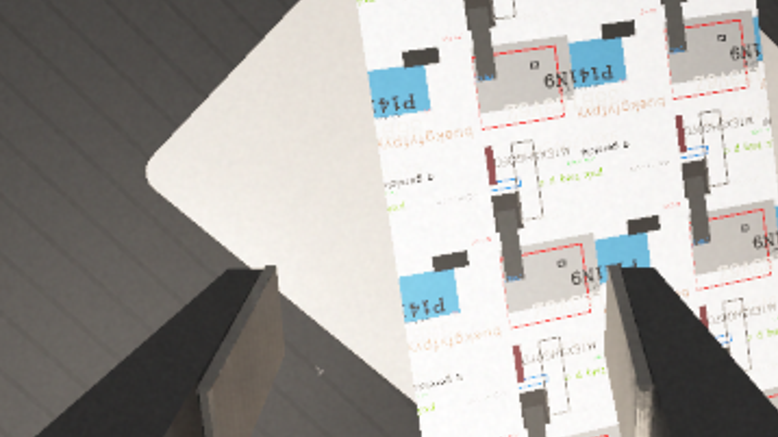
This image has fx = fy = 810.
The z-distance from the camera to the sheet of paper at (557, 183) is 416 millimeters.
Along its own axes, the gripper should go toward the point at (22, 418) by 210 millimeters left and 175 millimeters down.
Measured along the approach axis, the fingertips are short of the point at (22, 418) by 187 millimeters.
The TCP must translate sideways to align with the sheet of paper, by 39 millimeters right.
